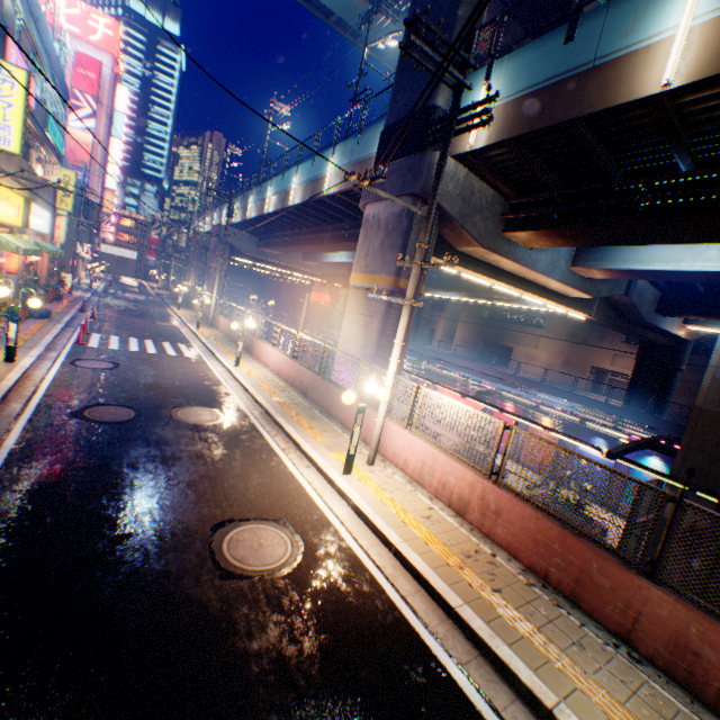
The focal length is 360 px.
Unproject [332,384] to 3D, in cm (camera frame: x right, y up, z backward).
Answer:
(-96, -84, -1248)

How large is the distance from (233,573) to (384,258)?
36.0 feet

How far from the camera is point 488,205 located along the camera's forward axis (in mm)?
13438

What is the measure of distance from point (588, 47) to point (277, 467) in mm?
12366

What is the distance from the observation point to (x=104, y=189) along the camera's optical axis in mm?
50250

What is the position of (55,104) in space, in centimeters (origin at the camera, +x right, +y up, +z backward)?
(-1672, 1406, -1978)

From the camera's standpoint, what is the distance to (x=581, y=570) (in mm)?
5504

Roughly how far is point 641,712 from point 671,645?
3.28 feet

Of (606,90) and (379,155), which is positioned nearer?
(606,90)

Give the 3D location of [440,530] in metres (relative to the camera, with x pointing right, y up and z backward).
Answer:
(1.52, -3.23, -6.82)

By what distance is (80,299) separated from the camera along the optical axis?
26.2 meters

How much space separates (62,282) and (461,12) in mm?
26540

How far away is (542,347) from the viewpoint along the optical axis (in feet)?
168

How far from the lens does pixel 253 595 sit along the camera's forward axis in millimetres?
4711

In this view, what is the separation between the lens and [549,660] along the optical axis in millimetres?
4477

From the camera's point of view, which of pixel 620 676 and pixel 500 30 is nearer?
pixel 620 676

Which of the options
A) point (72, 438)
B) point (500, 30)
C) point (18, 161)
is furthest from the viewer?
point (18, 161)

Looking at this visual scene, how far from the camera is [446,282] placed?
3881cm

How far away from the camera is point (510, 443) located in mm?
6660

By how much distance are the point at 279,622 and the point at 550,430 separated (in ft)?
46.5

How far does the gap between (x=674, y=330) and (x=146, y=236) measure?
281 feet

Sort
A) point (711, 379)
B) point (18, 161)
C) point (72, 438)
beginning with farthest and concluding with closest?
1. point (18, 161)
2. point (711, 379)
3. point (72, 438)

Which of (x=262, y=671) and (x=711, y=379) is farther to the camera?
(x=711, y=379)
